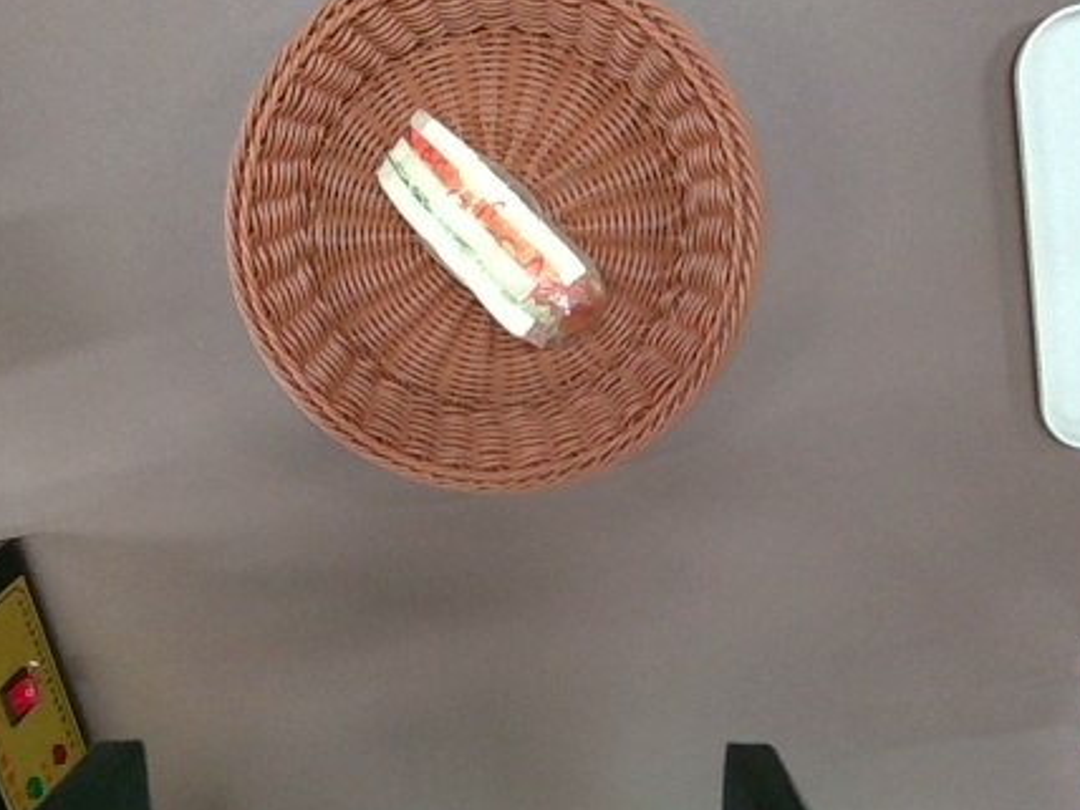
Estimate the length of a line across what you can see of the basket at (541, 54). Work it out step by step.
True size ≈ 28.9 cm
Edges: (228, 218), (760, 218)
Size in the image = 760 - 228 = 532 px
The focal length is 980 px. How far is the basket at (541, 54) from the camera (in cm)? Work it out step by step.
Depth = focal length × true size / size in the image = 980 × 28.9 / 532 = 53.2 cm
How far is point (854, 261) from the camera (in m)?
0.593
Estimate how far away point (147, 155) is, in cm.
57.3
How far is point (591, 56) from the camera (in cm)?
54.3
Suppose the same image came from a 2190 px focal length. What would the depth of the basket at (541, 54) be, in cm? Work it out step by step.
Depth = focal length × true size / size in the image = 2190 × 28.9 / 532 = 119.0 cm
